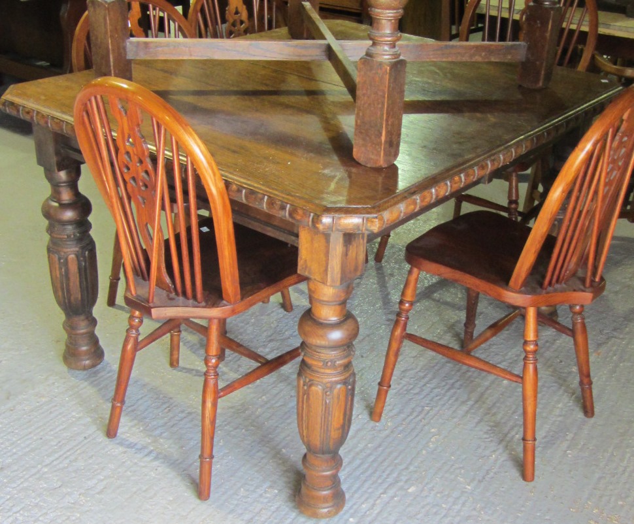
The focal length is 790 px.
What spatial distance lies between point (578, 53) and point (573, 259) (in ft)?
6.97

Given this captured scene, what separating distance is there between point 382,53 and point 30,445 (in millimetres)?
1264

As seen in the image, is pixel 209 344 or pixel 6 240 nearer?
pixel 209 344

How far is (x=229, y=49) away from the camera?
1.84 metres

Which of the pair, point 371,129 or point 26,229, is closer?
point 371,129

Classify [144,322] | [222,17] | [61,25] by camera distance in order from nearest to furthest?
1. [144,322]
2. [61,25]
3. [222,17]

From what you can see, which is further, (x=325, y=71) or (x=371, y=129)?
(x=325, y=71)

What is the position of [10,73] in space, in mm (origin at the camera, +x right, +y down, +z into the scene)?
(-1631, -1002, 4176)

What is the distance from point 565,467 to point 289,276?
824 mm

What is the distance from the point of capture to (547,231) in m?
1.62

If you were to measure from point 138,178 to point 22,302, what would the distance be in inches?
46.8

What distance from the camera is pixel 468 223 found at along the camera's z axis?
2.02 m

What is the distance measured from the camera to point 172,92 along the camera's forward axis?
1896mm

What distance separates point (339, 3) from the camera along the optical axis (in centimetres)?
490

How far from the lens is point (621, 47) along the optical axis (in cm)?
325

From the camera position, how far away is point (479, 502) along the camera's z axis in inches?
70.4

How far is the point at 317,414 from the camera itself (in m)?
1.60

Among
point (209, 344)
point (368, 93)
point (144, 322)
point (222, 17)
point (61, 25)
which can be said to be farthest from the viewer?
point (222, 17)

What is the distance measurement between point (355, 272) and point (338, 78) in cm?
79

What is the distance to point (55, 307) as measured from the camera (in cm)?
248

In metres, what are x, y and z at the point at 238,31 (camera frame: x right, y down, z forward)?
(-0.27, -0.78, 2.66)

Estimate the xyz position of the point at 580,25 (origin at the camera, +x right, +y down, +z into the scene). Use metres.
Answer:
(0.88, -0.79, 2.62)

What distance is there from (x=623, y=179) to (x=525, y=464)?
2.28 ft
